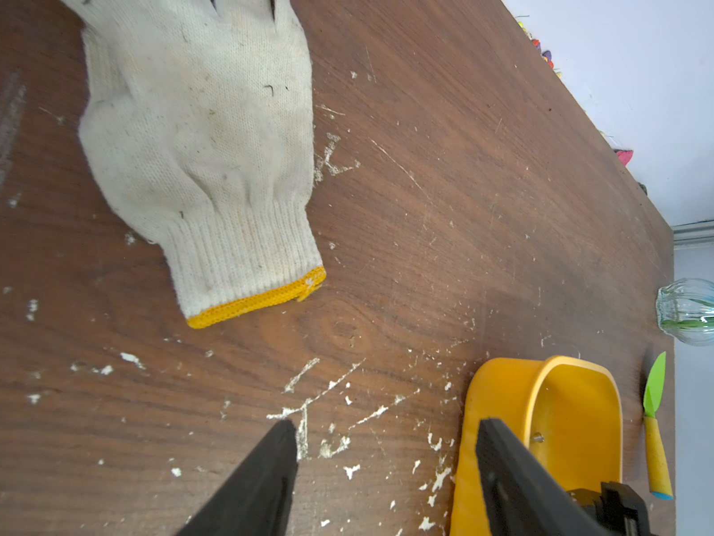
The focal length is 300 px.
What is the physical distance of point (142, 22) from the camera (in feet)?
0.45

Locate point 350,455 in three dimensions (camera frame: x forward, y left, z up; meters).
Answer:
(0.199, 0.003, -0.115)

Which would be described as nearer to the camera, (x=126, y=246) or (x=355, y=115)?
(x=126, y=246)

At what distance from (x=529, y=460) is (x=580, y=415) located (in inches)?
11.60

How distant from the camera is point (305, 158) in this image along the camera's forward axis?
7.23 inches

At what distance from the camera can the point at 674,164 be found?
0.49m

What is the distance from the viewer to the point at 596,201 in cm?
41.6

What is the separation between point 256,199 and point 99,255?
7.2 centimetres

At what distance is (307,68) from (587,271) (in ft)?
1.38

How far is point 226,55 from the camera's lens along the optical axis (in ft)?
0.53

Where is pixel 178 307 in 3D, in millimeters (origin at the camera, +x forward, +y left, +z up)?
(160, 88, -19)

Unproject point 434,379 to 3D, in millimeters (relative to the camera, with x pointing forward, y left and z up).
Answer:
(238, -63, -84)

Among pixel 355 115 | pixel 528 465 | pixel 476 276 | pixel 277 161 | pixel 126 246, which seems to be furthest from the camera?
pixel 476 276

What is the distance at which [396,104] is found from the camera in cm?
23.7

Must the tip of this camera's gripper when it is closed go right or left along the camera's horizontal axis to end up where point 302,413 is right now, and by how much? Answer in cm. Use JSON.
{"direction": "left", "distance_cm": 4.1}

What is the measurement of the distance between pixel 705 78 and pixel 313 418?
623mm

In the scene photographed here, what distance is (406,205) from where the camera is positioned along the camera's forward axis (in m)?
0.24

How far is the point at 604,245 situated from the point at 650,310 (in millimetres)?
209

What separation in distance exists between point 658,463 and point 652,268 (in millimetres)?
318

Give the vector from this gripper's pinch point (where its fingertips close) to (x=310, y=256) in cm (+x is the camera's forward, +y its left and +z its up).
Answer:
(8.6, 3.6, 5.6)

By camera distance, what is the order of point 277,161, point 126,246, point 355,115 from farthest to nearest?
1. point 355,115
2. point 277,161
3. point 126,246

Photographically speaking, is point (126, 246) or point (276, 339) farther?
point (276, 339)

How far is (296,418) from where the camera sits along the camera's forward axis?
0.18 metres

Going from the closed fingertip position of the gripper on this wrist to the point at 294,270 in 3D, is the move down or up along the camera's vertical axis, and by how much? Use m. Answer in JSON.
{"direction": "up", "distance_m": 0.048}

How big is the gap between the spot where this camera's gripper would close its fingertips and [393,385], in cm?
12.8

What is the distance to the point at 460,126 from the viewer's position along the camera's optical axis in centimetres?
27.4
